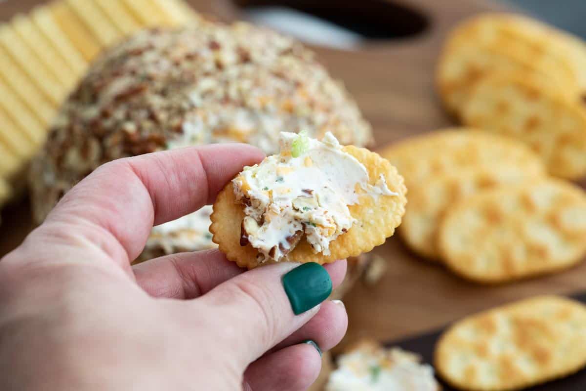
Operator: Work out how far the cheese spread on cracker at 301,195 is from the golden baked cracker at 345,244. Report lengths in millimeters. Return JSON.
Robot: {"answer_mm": 21}
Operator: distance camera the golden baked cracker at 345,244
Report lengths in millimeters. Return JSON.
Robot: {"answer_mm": 280}
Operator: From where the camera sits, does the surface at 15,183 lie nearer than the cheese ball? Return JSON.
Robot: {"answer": false}
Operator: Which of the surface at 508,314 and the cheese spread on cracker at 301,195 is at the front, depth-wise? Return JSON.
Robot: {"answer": "cheese spread on cracker at 301,195"}
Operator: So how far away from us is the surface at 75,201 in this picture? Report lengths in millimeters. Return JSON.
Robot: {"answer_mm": 262}
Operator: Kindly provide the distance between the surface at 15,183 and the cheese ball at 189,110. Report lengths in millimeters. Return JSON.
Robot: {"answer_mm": 146}
